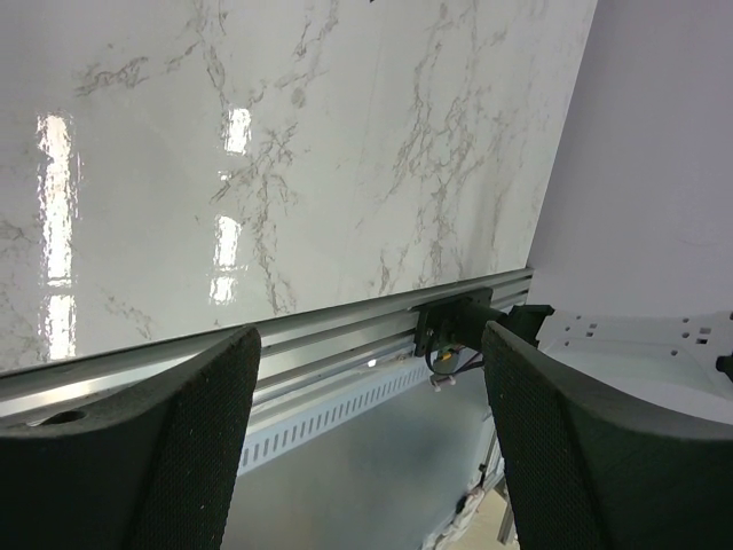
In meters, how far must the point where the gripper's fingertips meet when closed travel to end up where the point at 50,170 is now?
0.181

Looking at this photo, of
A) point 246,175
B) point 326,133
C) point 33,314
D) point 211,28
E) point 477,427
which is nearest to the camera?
point 33,314

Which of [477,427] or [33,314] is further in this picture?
[477,427]

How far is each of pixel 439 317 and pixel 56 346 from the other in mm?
420

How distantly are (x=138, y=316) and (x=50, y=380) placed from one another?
55 millimetres

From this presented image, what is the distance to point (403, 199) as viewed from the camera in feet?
1.489

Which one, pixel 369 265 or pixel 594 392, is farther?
pixel 369 265

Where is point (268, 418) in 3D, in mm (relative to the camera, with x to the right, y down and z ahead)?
(-91, 123, 388)

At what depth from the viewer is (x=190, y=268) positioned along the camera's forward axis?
0.948 ft

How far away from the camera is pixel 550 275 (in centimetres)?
84.5

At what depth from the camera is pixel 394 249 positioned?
0.468 metres

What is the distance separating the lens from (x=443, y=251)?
0.557 m

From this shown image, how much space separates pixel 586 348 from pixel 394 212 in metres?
0.240

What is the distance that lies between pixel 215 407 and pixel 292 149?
251 mm

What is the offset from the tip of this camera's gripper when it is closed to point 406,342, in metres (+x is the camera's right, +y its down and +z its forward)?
(0.041, 0.060, 0.395)

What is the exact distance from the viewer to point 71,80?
210 millimetres

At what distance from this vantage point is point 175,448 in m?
0.087

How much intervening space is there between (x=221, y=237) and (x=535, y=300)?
0.710 metres

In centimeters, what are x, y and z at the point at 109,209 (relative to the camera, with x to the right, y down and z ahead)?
(-14.2, -3.7, 24.0)

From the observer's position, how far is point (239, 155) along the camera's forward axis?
29.3 cm

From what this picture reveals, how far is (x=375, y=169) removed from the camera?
40.4 cm

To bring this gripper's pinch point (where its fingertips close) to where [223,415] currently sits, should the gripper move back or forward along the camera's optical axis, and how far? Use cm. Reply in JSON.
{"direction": "back", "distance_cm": 3.6}

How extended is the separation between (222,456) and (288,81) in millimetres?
263

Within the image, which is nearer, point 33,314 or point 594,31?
point 33,314

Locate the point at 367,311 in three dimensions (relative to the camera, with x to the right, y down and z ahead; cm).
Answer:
(-0.6, 3.5, 46.2)

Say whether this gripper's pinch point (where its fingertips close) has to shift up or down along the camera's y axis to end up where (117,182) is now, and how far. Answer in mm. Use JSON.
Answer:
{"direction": "up", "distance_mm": 69}

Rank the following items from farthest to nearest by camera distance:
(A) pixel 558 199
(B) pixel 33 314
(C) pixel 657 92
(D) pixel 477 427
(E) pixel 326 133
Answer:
(D) pixel 477 427 > (A) pixel 558 199 > (C) pixel 657 92 > (E) pixel 326 133 > (B) pixel 33 314
